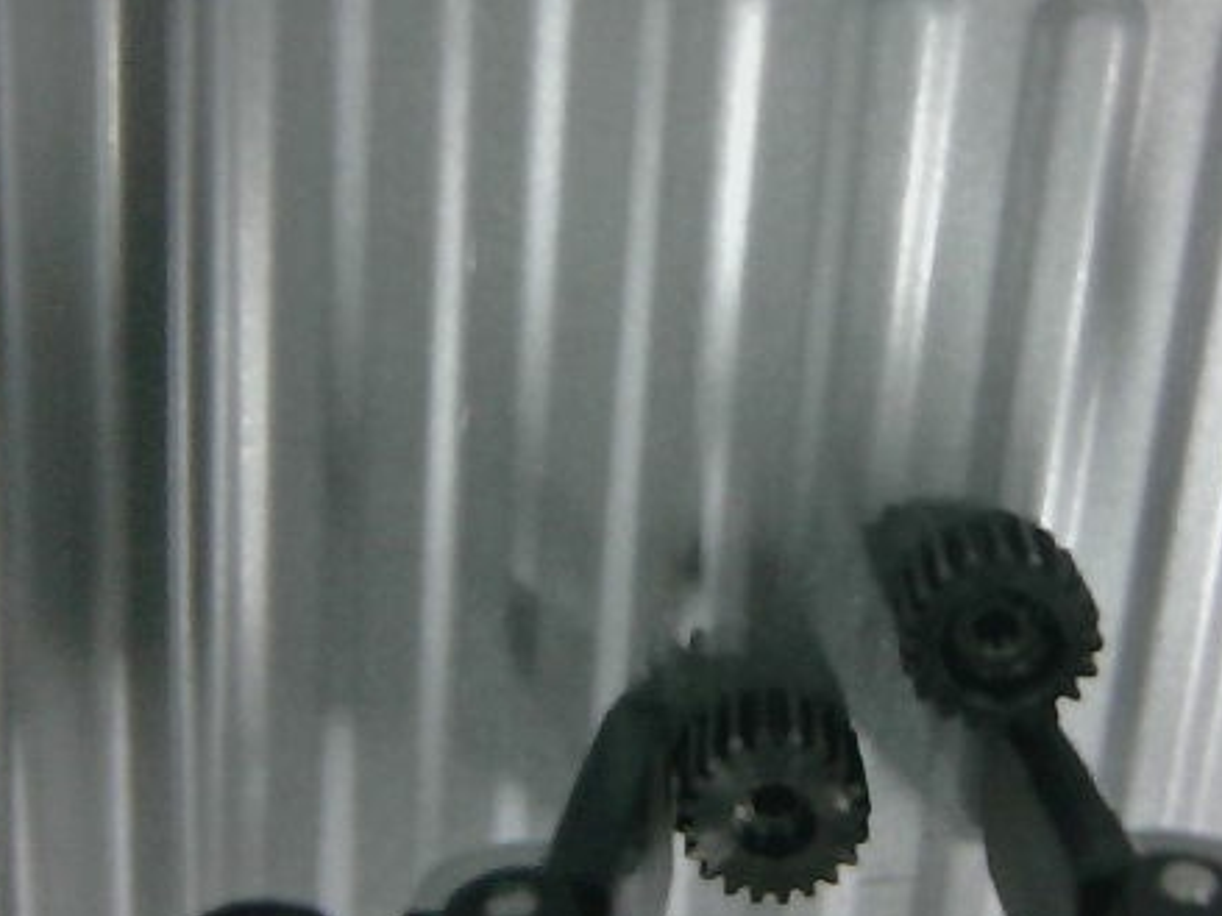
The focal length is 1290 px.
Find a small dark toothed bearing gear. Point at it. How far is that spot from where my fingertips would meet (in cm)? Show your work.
Where the fingertips would meet: pixel (821, 775), depth ≈ 16.0 cm
Small dark toothed bearing gear: pixel (766, 767), depth ≈ 13.7 cm
Forward = object depth − fingertip depth = 13.7 − 16.0 = -2.3 cm
Right of the fingertips ≈ -0.8 cm
Down from the fingertips ≈ -0.9 cm
Distance = √(forward² + right² + down²) = √((-2.3)² + (-0.8)² + (-0.9)²) = 2.6 cm
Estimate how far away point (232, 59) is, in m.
0.13
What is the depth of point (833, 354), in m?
0.14
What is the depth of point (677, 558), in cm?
14.5
